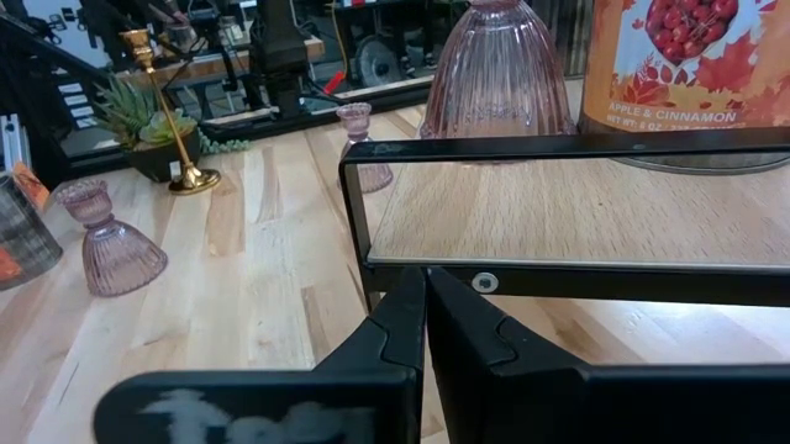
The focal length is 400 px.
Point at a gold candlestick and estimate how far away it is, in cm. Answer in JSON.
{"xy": [195, 180], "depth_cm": 52.8}
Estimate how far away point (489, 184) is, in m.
0.145
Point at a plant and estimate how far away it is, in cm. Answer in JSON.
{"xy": [127, 110], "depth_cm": 54.0}
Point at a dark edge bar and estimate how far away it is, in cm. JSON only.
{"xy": [673, 283], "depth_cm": 10.1}
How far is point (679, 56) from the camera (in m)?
0.123
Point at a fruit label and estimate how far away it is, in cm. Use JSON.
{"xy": [689, 63], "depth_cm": 12.3}
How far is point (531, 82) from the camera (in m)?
0.156
